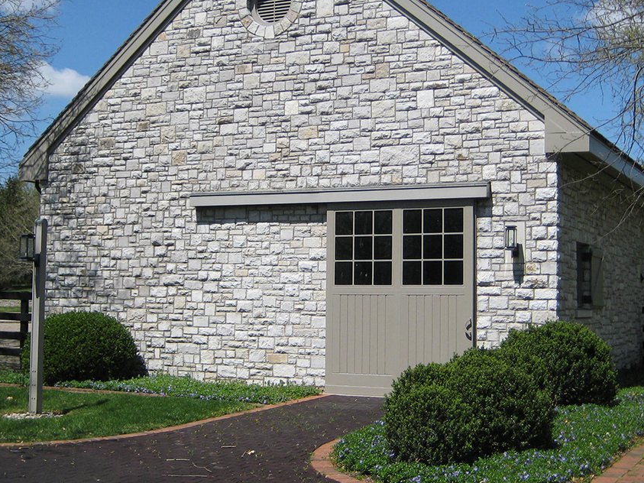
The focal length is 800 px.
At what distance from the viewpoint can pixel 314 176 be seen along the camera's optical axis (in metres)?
12.9

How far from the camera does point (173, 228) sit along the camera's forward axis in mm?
13918

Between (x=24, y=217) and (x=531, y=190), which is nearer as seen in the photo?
(x=531, y=190)

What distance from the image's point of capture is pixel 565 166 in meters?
12.0

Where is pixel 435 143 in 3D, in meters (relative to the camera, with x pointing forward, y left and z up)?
(12.19, -1.72, 1.50)

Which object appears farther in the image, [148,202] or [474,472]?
[148,202]

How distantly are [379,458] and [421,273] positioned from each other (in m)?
5.21

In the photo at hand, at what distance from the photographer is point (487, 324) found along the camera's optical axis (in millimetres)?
11817

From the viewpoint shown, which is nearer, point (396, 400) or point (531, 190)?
point (396, 400)

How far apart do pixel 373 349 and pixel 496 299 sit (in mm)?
2062

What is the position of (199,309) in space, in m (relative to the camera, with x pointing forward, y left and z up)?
(13.63, 2.08, -1.15)

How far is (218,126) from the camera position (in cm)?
1367

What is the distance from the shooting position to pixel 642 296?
58.1ft

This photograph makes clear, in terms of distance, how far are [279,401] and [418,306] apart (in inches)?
100

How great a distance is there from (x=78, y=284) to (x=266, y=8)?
5981 millimetres

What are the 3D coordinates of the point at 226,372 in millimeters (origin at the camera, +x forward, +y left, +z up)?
(13377, 1592, -2182)

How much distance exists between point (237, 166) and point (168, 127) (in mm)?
1598

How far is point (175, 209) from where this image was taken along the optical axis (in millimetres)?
13935

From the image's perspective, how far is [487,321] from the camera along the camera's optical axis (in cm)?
1182

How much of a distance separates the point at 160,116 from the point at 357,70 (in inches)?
148

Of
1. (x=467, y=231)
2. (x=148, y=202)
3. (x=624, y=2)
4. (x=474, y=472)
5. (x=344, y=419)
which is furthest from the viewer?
(x=148, y=202)

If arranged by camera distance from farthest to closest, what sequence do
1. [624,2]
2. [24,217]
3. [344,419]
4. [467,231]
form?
1. [24,217]
2. [467,231]
3. [344,419]
4. [624,2]

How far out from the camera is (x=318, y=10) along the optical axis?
42.8 ft
